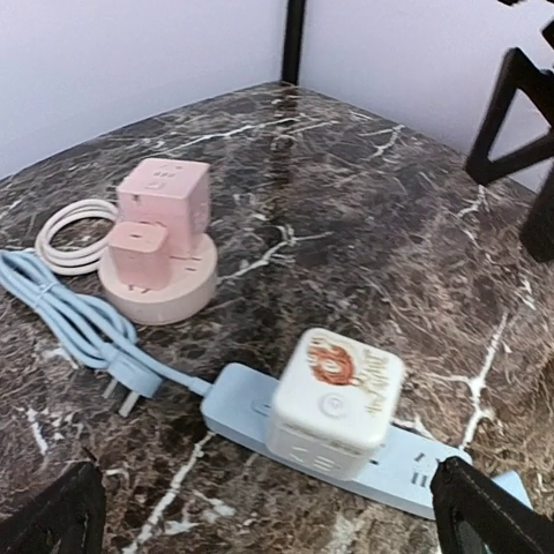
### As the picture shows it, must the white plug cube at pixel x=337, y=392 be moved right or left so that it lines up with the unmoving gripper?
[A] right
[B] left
B

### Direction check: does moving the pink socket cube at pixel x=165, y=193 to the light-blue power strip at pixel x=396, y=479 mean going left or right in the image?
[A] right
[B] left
A

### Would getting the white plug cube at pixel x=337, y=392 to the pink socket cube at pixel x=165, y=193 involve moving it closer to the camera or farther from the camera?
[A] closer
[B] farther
B

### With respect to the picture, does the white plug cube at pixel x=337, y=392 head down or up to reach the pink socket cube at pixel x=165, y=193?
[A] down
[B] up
B

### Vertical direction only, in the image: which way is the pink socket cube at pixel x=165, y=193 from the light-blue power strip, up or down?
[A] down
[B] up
B

